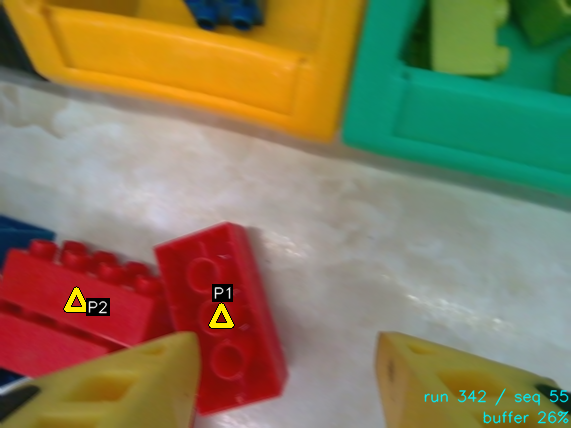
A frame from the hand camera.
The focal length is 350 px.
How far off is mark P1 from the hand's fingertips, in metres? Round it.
0.04
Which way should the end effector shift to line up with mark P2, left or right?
left
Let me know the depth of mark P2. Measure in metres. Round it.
0.13
